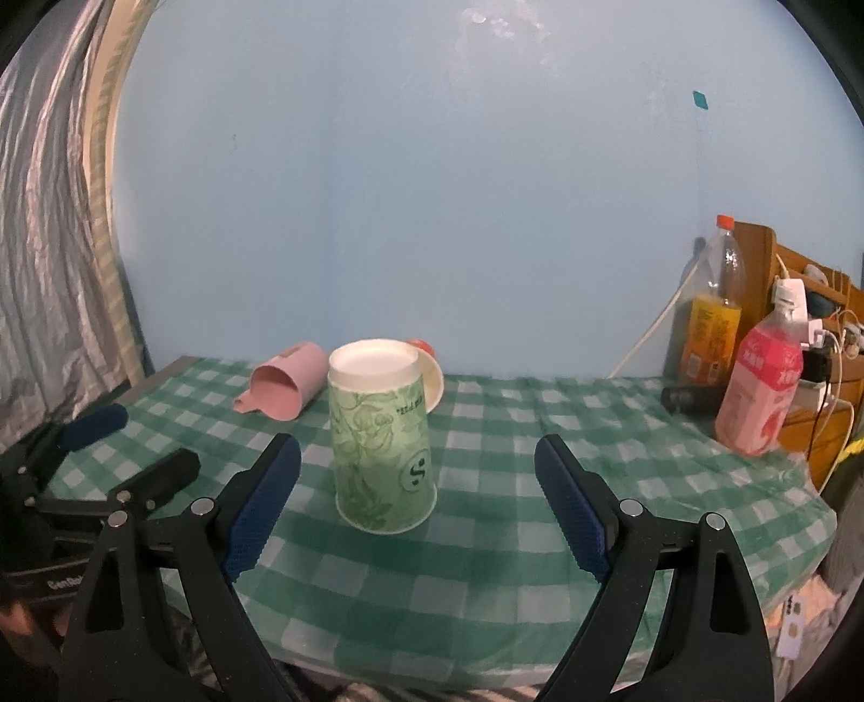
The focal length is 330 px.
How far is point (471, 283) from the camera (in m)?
0.43
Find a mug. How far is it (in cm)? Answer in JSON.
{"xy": [277, 398], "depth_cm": 39.0}
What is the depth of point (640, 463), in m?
0.27
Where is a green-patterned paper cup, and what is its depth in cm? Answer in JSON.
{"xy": [379, 427], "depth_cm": 19.5}
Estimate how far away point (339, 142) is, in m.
0.38
